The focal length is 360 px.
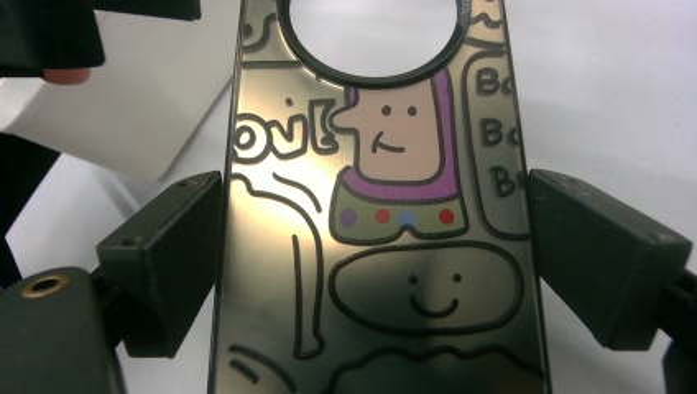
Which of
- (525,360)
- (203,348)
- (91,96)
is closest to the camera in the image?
(525,360)

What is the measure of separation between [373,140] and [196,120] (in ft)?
0.754

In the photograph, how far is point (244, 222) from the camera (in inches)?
3.16

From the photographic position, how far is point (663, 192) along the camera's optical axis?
0.120 meters

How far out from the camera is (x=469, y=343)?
7.3 cm

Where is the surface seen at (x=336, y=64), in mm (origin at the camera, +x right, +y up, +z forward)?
(-8, 85, 231)

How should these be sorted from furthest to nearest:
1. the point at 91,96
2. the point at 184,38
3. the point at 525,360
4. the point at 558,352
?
the point at 184,38
the point at 91,96
the point at 558,352
the point at 525,360

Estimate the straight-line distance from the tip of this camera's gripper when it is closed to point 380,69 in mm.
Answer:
127

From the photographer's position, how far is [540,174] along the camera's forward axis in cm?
8.1

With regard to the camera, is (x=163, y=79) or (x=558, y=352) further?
(x=163, y=79)

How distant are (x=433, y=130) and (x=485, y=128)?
0.012 metres

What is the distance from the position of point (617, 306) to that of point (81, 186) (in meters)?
0.418

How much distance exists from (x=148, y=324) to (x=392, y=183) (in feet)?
0.180

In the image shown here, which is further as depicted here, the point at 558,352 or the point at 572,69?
the point at 572,69

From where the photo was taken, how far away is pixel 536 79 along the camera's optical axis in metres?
0.159

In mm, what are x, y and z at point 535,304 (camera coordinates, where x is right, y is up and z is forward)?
(40, -23, 75)

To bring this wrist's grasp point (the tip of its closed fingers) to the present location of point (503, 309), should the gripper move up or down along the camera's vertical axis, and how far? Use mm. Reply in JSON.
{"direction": "down", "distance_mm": 17}

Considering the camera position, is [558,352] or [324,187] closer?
[324,187]

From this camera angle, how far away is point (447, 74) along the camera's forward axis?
8.8cm

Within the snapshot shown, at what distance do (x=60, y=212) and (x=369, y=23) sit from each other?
13.49 inches

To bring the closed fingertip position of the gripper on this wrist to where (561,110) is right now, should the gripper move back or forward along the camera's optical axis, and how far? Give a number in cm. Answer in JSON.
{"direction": "forward", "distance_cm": 3.6}

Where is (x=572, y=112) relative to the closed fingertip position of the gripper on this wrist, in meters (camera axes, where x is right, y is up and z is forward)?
(0.083, 0.041, 0.033)

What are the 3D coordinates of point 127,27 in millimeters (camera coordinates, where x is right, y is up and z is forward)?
(-134, 103, 215)

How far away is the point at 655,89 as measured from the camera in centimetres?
13.4

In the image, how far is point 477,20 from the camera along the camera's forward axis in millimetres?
91

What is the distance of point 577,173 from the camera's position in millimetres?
135

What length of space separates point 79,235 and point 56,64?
30.5 centimetres
